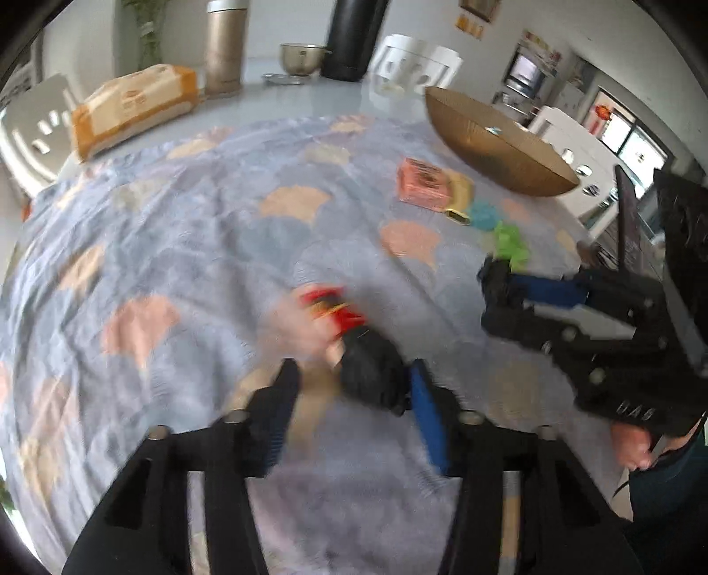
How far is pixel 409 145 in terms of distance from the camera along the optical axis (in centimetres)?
30.0

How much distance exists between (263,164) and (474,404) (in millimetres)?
246

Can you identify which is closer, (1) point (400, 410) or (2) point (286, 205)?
(1) point (400, 410)

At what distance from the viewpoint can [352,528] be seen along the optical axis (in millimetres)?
87

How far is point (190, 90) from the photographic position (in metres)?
0.25

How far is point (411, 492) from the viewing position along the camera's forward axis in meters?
0.10

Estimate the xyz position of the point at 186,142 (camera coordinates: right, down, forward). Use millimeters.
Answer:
(-178, -166, 221)

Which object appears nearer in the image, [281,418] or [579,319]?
[281,418]

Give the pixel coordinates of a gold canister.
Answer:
(223, 46)

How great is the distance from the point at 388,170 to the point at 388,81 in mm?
595

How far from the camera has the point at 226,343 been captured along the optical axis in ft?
0.41

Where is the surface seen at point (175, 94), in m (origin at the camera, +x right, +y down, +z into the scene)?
(-0.236, -0.269, 0.231)

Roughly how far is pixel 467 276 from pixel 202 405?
0.617 feet

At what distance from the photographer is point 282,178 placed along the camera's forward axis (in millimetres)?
209

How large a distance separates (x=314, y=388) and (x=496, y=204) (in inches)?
11.02

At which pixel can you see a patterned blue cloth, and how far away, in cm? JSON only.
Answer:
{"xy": [176, 230], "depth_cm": 15.5}

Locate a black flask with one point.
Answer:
[354,35]

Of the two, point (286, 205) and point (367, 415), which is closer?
point (367, 415)

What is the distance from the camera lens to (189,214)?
165mm

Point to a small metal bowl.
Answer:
(301, 58)

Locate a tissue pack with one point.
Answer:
(132, 105)

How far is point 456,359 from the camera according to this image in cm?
14.8
